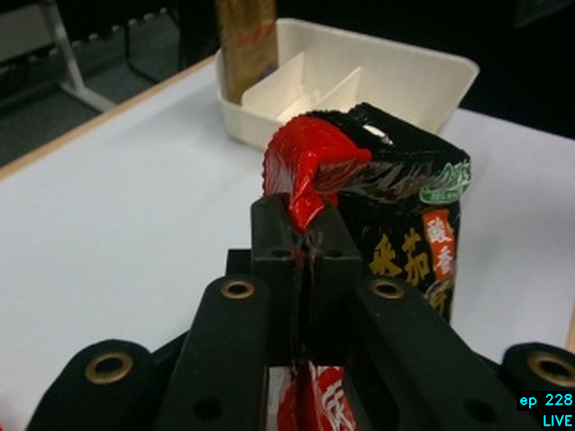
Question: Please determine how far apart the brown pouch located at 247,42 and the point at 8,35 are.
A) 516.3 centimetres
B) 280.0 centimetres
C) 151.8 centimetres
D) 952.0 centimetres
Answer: C) 151.8 centimetres

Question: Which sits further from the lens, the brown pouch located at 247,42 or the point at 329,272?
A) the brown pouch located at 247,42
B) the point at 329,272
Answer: A) the brown pouch located at 247,42

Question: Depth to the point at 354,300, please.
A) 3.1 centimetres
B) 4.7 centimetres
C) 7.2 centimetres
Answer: C) 7.2 centimetres

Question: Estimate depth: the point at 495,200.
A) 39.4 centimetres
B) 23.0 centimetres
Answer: A) 39.4 centimetres

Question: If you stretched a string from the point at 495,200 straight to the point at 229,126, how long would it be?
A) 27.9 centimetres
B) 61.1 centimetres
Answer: A) 27.9 centimetres

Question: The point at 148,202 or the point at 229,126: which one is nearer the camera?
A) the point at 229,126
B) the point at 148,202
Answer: B) the point at 148,202

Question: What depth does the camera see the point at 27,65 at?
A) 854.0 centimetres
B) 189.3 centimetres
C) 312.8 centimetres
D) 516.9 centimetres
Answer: B) 189.3 centimetres

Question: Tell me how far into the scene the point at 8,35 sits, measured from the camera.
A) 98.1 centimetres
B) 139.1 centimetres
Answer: B) 139.1 centimetres

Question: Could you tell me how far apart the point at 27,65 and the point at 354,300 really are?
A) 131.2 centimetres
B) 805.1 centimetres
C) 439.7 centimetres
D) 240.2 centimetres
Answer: D) 240.2 centimetres

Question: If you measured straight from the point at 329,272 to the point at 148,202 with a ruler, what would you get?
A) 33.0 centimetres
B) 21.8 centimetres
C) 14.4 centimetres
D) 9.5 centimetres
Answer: A) 33.0 centimetres

